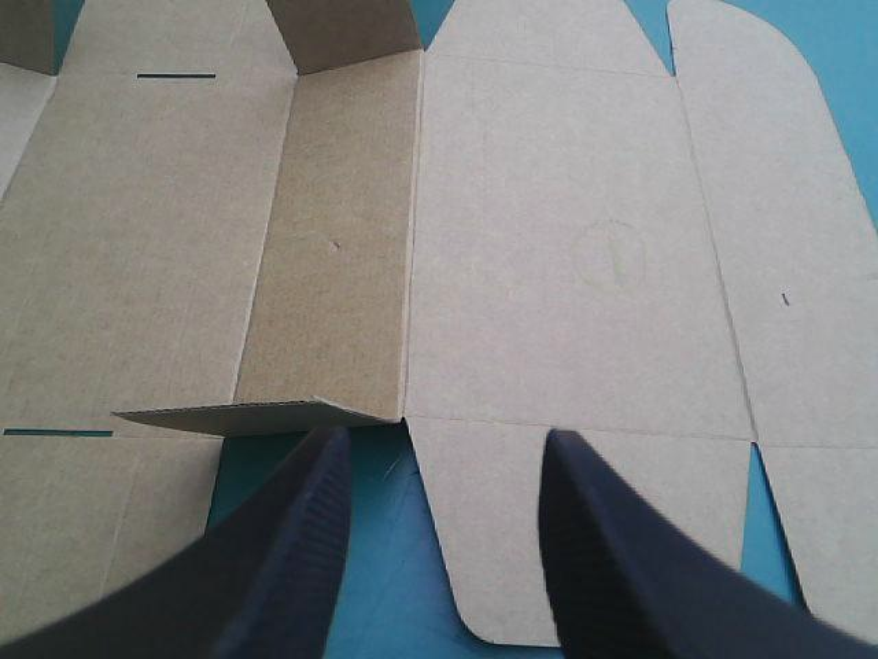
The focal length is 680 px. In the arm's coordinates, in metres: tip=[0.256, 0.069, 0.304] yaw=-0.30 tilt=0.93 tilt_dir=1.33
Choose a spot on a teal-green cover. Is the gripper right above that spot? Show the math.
Teal-green cover: pixel (390, 548)
Going straight down, the gripper lands at: (472, 631)
Error right in the picture ~ -0.039 m
Error up in the picture ~ 0.036 m
Picture right, in the arm's axes = (cos(yaw), sin(yaw)) = (cos(-0.30), sin(-0.30)) = (0.955, -0.296)
Picture up, in the arm's axes = (-sin(yaw), cos(yaw)) = (0.296, 0.955)
Move = error right * picture right + error up * picture up = -0.039 * (0.955, -0.296) + 0.036 * (0.296, 0.955) = (-0.027, 0.046) m
Target = tip + move = (0.256, 0.069) + (-0.027, 0.046) = (0.229, 0.115) m
Length of the move = sqrt((-0.027)**2 + 0.046**2) = 0.053 m
Lined up (within 0.02 m)? 0.053 >= 0.02, so no
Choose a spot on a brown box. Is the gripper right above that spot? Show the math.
Brown box: pixel (550, 276)
Going straight down, the gripper lands at: (472, 631)
Error right in the picture ~ 0.049 m
Error up in the picture ~ 0.193 m
Picture right, in the arm's axes = (cos(yaw), sin(yaw)) = (cos(-0.30), sin(-0.30)) = (0.955, -0.296)
Picture up, in the arm's axes = (-sin(yaw), cos(yaw)) = (0.296, 0.955)
Move = error right * picture right + error up * picture up = 0.049 * (0.955, -0.296) + 0.193 * (0.296, 0.955) = (0.104, 0.170) m
Target = tip + move = (0.256, 0.069) + (0.104, 0.170) = (0.360, 0.239) m
Length of the move = sqrt(0.104**2 + 0.170**2) = 0.199 m
Lined up (within 0.02 m)? 0.199 >= 0.02, so no
